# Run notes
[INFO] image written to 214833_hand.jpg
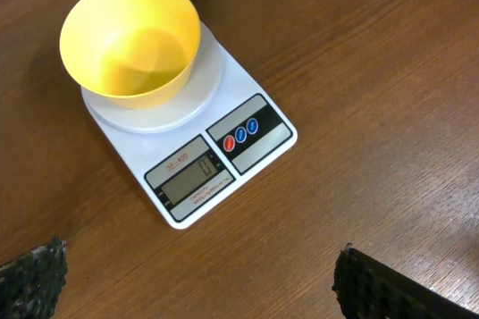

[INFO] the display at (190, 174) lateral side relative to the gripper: Left
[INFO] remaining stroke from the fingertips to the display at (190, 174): 17 cm
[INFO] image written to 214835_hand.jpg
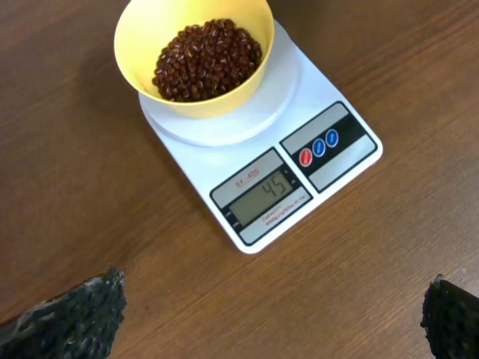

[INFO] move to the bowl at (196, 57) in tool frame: 7 cm left, 5 cm up, 22 cm forward
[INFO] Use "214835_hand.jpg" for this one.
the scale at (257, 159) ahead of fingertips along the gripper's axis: 19 cm
